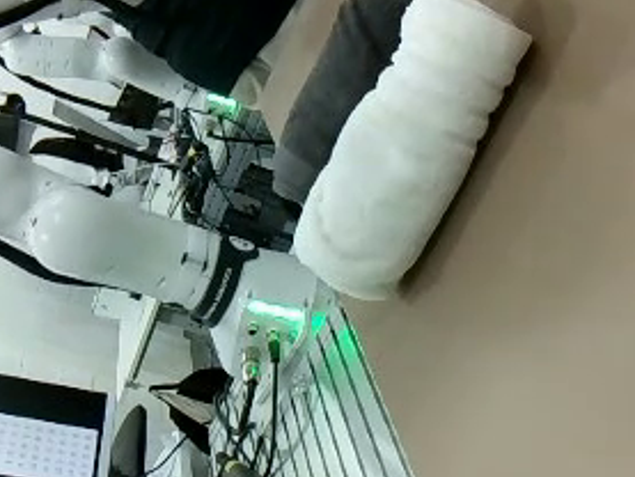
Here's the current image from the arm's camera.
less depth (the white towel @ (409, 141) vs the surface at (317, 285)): the white towel @ (409, 141)
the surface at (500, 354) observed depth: 445 millimeters
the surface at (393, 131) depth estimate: 520 millimeters
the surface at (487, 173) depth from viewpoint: 528 millimeters
